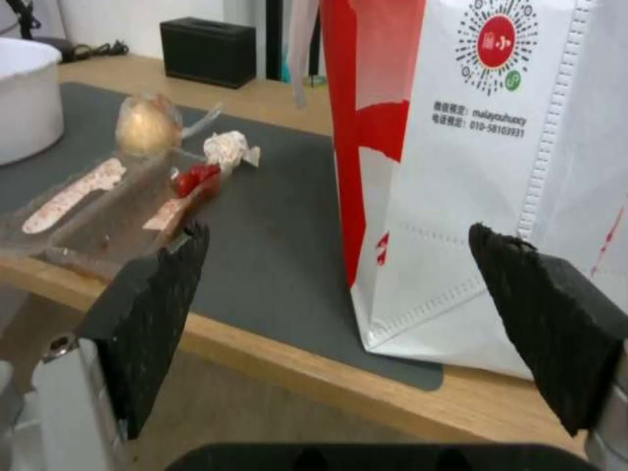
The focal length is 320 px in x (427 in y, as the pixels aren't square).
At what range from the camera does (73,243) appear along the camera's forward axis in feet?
1.120

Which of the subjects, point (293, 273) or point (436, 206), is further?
point (293, 273)

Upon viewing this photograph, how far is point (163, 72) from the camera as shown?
33.03 inches

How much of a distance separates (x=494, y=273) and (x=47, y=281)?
40.3cm

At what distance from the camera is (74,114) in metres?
0.594

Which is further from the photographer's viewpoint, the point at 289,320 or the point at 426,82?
the point at 289,320

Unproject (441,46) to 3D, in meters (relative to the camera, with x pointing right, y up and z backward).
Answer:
(0.080, 0.089, -0.198)

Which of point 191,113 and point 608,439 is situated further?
point 191,113

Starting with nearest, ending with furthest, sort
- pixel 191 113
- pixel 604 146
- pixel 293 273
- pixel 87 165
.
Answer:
pixel 604 146, pixel 293 273, pixel 87 165, pixel 191 113

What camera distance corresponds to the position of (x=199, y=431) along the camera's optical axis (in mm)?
962

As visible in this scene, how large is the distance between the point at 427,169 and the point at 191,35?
72.1 centimetres

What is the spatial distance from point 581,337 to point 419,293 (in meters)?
0.186

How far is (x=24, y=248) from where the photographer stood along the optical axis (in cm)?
34.1

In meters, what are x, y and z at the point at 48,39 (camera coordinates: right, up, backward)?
(-0.705, 0.389, -0.839)

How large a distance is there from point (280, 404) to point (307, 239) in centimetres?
78.0

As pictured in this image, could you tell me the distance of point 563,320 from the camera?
8.3 cm

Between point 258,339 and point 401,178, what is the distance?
0.165m

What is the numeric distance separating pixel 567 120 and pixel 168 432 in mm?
1088

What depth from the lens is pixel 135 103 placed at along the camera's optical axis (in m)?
0.484

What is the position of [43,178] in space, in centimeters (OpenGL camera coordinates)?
(-37.4, 5.9, -43.7)

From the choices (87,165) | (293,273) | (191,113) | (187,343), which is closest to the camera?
(187,343)

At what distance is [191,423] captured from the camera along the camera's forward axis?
0.979 metres

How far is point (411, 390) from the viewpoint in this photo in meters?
0.274
